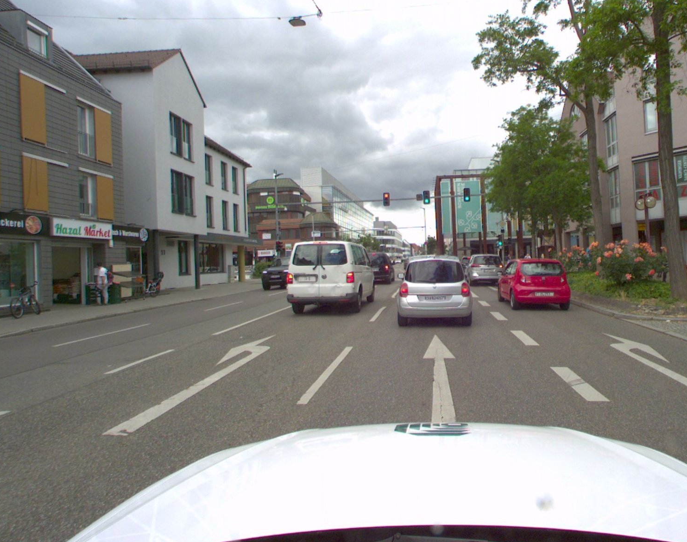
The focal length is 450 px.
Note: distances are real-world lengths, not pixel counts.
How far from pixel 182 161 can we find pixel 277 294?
10639mm

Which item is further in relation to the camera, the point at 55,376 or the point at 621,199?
the point at 621,199

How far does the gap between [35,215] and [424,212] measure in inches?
2017

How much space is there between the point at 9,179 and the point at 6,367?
11.7 meters

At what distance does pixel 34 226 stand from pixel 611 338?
61.2 feet

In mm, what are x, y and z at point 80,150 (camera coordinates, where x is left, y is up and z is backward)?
(10374, 4911, -20447)

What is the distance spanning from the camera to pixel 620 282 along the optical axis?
12.9 meters

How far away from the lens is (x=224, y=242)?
123 ft

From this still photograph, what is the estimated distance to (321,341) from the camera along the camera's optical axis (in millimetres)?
8524

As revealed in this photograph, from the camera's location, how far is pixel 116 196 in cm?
2206

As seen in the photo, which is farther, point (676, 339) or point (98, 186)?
point (98, 186)

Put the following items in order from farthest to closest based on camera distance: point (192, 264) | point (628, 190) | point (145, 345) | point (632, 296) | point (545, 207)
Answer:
point (192, 264), point (628, 190), point (545, 207), point (632, 296), point (145, 345)

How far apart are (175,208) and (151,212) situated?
244cm

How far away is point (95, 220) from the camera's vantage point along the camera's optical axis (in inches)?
813

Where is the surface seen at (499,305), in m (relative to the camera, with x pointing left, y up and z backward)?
(-4.77, -1.04, -13.04)

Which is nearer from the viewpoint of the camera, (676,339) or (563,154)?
(676,339)

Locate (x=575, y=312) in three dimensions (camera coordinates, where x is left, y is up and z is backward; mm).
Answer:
(-6300, -1126, -11293)

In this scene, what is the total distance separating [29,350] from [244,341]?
13.0 ft

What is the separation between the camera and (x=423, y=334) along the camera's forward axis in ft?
28.4

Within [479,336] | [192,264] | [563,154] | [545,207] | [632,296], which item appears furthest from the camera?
[192,264]

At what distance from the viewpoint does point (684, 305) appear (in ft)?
32.5

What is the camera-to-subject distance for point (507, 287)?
12.8 meters

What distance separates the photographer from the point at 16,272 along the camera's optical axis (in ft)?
61.0
